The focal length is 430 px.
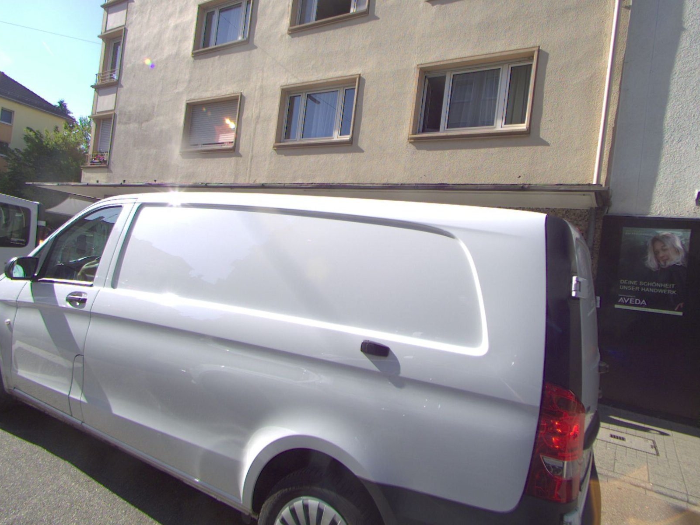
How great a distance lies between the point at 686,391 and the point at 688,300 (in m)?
1.22

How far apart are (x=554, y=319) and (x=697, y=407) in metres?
6.16

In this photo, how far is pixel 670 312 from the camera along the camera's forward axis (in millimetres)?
6029

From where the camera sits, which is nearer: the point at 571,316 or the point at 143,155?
the point at 571,316

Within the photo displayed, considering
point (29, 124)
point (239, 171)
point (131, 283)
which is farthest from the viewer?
point (29, 124)

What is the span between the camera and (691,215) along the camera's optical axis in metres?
5.99

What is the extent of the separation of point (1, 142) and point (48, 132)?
12.6 feet

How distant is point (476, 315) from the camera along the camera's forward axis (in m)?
1.62

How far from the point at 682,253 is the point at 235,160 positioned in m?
9.81

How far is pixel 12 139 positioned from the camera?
40206mm

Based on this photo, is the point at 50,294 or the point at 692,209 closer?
the point at 50,294

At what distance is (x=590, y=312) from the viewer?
1.49 metres

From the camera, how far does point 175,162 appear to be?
42.2ft

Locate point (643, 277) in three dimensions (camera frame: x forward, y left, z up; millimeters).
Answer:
(6246, -4373, -209)

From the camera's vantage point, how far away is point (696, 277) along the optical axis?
5866 millimetres

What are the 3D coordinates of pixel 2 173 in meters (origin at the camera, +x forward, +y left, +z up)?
(36.07, 27.77, 6.79)

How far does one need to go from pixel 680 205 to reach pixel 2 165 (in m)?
49.5

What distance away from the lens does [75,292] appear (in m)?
2.97

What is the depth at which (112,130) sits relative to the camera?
14879mm

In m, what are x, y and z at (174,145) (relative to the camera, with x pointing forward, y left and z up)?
(12.99, 5.13, 3.31)

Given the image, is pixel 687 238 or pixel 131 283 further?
pixel 687 238

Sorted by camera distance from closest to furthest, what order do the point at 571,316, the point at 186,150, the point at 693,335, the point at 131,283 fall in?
the point at 571,316 < the point at 131,283 < the point at 693,335 < the point at 186,150

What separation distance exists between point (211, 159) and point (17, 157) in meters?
39.4
